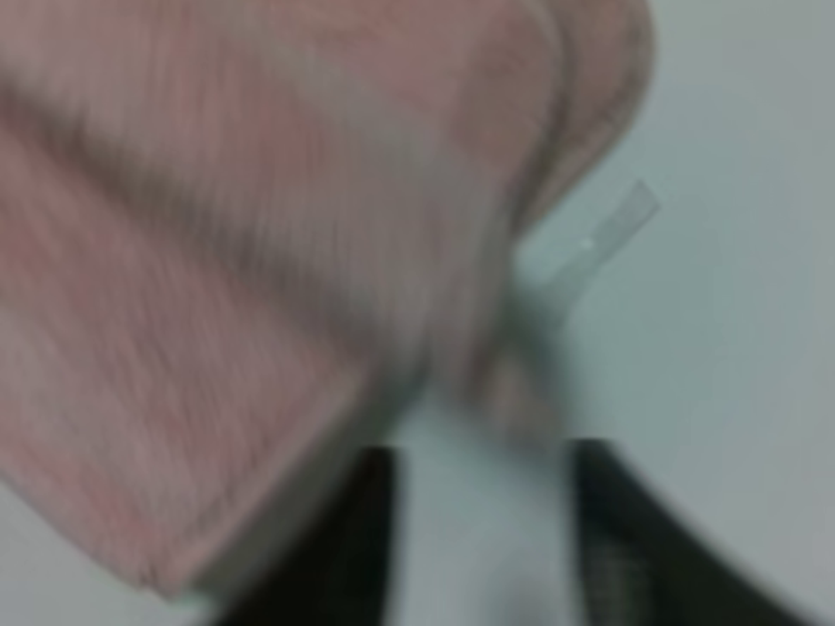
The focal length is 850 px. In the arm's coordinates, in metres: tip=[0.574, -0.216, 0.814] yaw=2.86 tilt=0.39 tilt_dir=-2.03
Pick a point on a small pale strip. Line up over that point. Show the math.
Small pale strip: at (600, 246)
Spot straight below the gripper: (442, 419)
Error right in the picture ≈ 0.039 m
Error up in the picture ≈ 0.041 m
Picture right, in the arm's axes = (cos(yaw), sin(yaw)) = (cos(2.86), sin(2.86)) = (-0.961, 0.278)
Picture up, in the arm's axes = (-sin(yaw), cos(yaw)) = (-0.278, -0.961)
Move = error right * picture right + error up * picture up = 0.039 * (-0.961, 0.278) + 0.041 * (-0.278, -0.961) = (-0.049, -0.029) m
Target = tip + move = (0.574, -0.216) + (-0.049, -0.029) = (0.525, -0.245) m
Length of the move = sqrt((-0.049)^2 + (-0.029)^2) = 0.057 m
Lined up before moving (within 0.02 m)? 0.057 >= 0.02, so no
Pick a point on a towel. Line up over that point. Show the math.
Towel: at (241, 189)
Spot straight below the gripper: (442, 419)
Error right in the picture ≈ -0.042 m
Error up in the picture ≈ 0.051 m
Picture right, in the arm's axes = (cos(yaw), sin(yaw)) = (cos(2.86), sin(2.86)) = (-0.961, 0.278)
Picture up, in the arm's axes = (-sin(yaw), cos(yaw)) = (-0.278, -0.961)
Move = error right * picture right + error up * picture up = -0.042 * (-0.961, 0.278) + 0.051 * (-0.278, -0.961) = (0.026, -0.061) m
Target = tip + move = (0.574, -0.216) + (0.026, -0.061) = (0.600, -0.277) m
Length of the move = sqrt(0.026^2 + (-0.061)^2) = 0.066 m
Lined up before moving (within 0.02 m)? 0.066 >= 0.02, so no
